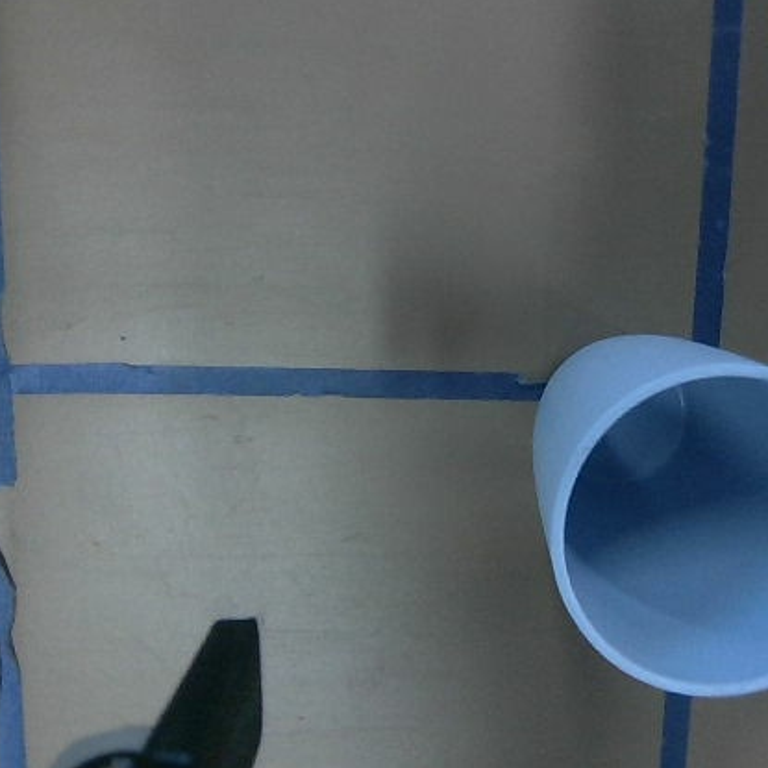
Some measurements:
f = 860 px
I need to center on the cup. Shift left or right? Right.
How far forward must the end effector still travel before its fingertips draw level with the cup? 112 mm.
